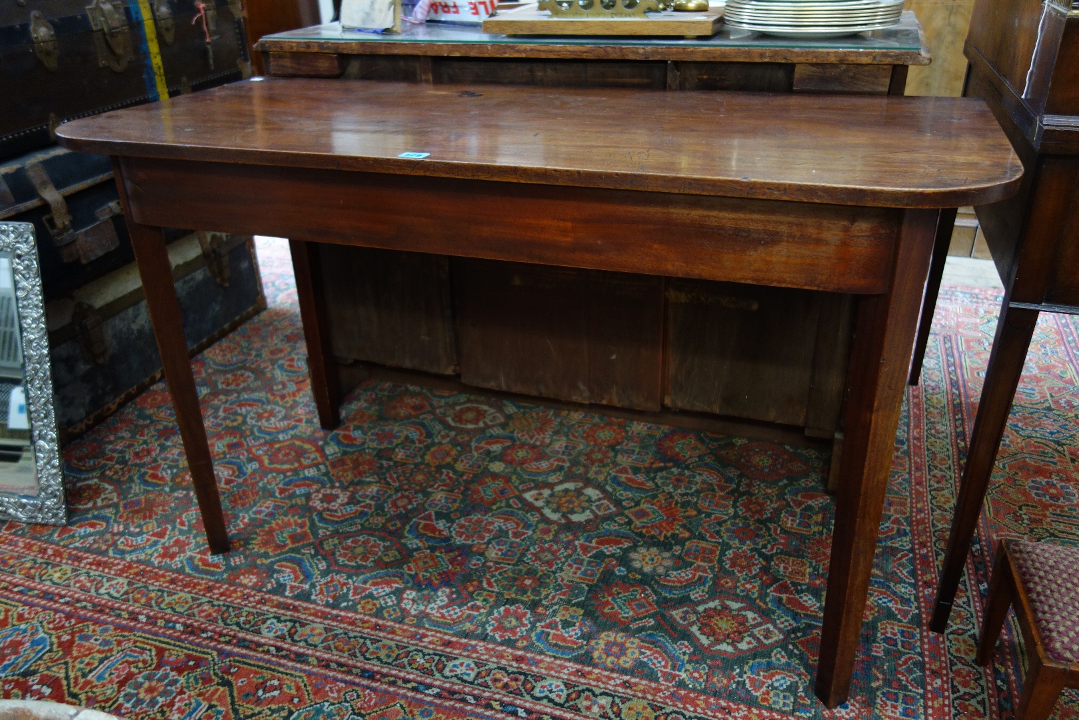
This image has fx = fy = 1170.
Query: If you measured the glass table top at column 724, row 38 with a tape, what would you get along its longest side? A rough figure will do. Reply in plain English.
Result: The length of the glass table top at column 724, row 38 is about 104 cm.
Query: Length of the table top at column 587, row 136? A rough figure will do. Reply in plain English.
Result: At full length, the table top at column 587, row 136 measures close to 123 cm.
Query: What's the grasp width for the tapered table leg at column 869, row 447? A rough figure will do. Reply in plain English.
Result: Measured across, the tapered table leg at column 869, row 447 comes to 6 cm.
